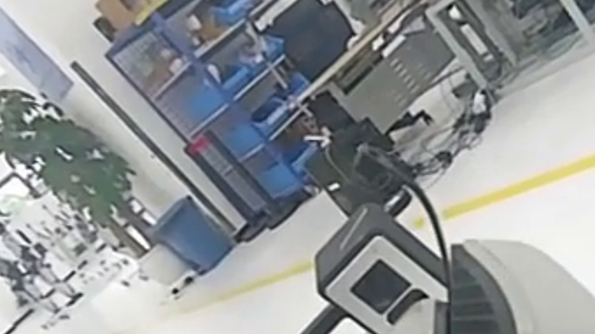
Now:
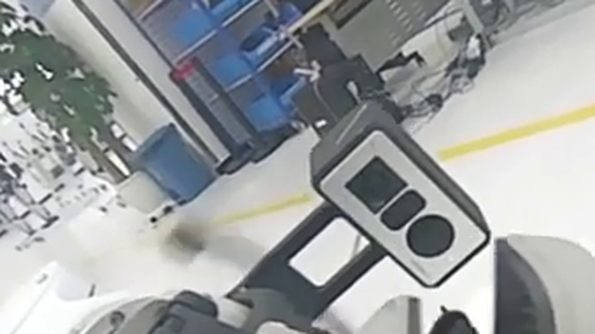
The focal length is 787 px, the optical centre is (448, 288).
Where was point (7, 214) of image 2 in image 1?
[33, 293]
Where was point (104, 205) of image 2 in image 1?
[126, 279]
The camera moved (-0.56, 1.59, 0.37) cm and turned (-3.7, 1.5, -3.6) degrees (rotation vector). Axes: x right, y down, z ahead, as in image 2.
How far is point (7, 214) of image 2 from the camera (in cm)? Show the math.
Match in image 1: (33, 293)
Lens distortion: too large to triangulate
Depth ~ 599.7 cm
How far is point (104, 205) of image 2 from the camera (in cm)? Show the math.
Match in image 1: (126, 279)
Lens distortion: small
Without the rotation = (126, 279) rotated by (3.7, -1.5, 3.6) degrees = (103, 207)
Shift in y = 207 - 205 = 2 px, too small to triangulate
Depth ~ 570.0 cm
